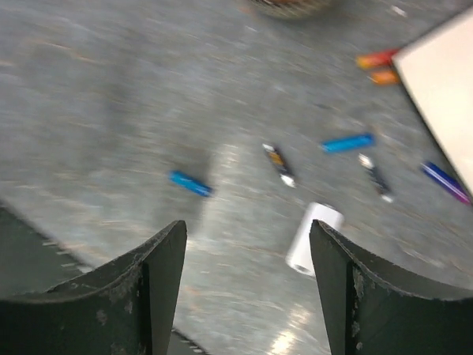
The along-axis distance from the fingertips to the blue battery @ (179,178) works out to 11.3 centimeters.
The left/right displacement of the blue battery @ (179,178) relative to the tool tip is 6.3 centimeters left.
